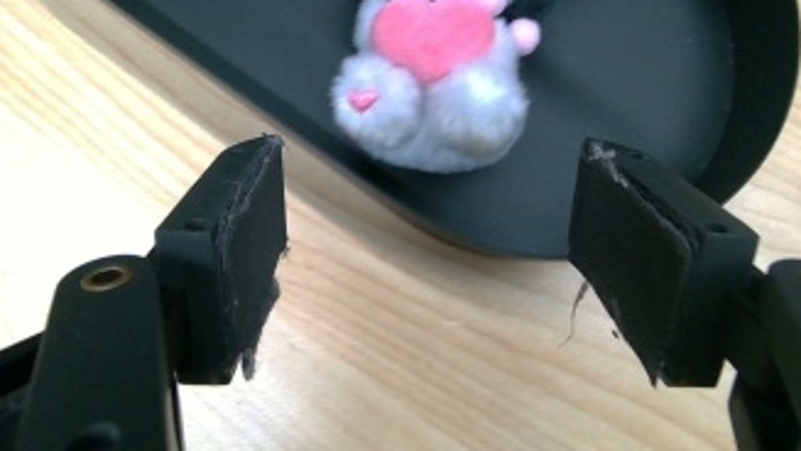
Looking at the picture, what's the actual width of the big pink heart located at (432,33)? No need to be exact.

22mm

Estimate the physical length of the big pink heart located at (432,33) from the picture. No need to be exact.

31mm

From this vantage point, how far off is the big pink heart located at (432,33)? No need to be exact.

140mm

